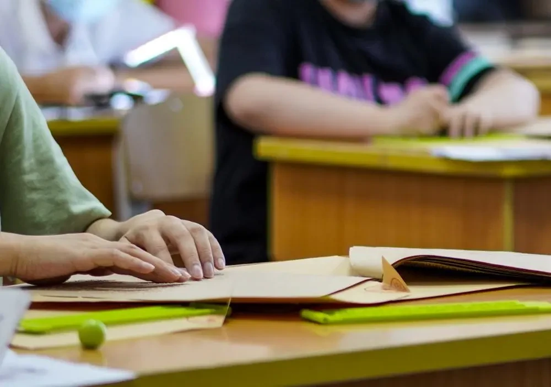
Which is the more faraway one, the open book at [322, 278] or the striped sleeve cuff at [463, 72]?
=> the striped sleeve cuff
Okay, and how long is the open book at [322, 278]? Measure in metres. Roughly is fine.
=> 0.5 m
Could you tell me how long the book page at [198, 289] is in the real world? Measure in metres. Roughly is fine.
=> 0.3 m
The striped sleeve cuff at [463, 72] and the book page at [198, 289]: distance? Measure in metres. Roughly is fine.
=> 1.9 m
